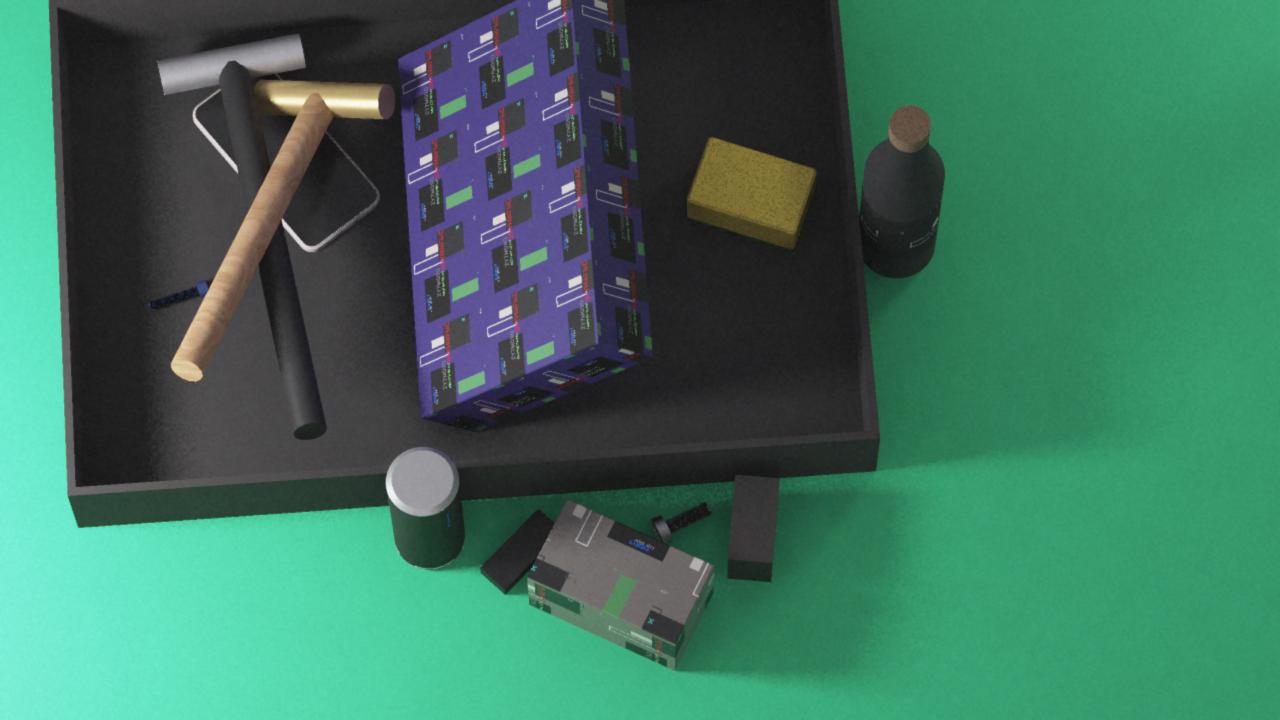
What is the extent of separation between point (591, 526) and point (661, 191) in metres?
0.304

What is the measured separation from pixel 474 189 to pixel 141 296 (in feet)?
0.906

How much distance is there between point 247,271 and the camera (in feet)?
12.613

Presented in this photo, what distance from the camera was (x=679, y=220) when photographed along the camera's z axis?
3.964 metres

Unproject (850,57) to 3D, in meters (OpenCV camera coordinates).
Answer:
(0.163, -0.234, 4.014)

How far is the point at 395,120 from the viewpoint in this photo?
399.4cm

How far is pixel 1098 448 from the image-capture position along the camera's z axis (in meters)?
3.903

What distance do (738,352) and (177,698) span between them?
497mm

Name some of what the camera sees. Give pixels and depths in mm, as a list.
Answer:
- block (518, 553): 3861 mm
- hammer (274, 198): 3881 mm

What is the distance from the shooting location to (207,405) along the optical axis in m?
3.913

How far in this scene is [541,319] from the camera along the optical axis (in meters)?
3.793

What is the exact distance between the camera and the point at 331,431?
153.77 inches

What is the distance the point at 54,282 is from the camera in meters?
3.951

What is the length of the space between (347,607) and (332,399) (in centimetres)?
16.4

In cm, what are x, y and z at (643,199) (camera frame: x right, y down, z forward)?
(0.3, -12.3, 397.0)
